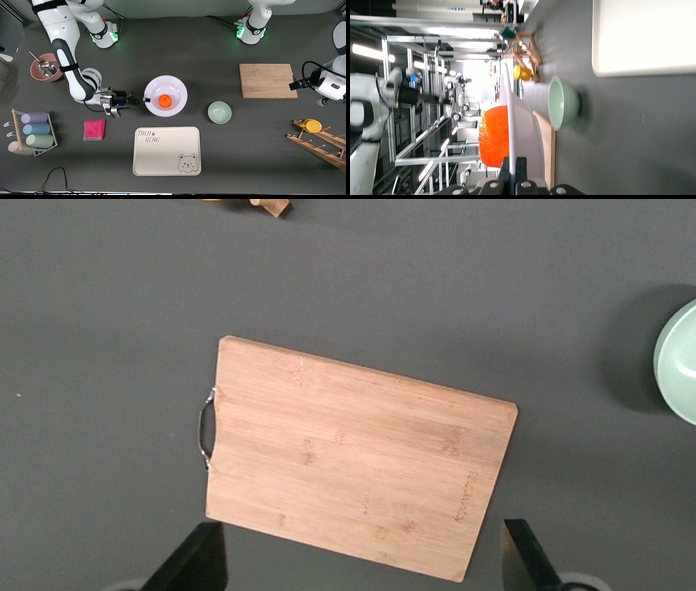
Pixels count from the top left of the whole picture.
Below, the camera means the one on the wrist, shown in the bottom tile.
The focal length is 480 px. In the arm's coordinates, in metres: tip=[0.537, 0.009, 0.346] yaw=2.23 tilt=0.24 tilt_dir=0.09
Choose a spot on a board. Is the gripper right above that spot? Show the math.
Board: pixel (355, 459)
Going straight down, the gripper lands at: (427, 336)
Error right in the picture ≈ -0.081 m
Error up in the picture ≈ -0.141 m
Picture right, in the arm's axes = (cos(yaw), sin(yaw)) = (cos(2.23), sin(2.23)) = (-0.612, 0.790)
Picture up, in the arm's axes = (-sin(yaw), cos(yaw)) = (-0.790, -0.612)
Move = error right × picture right + error up × picture up = -0.081 × (-0.612, 0.790) + (-0.141) × (-0.790, -0.612) = (0.161, 0.022) m
Target = tip + move = (0.537, 0.009) + (0.161, 0.022) = (0.698, 0.031) m
Distance to move = √(0.161² + 0.022²) = 0.162 m
Lined up (within 0.02 m)? 0.162 ≥ 0.02, so no
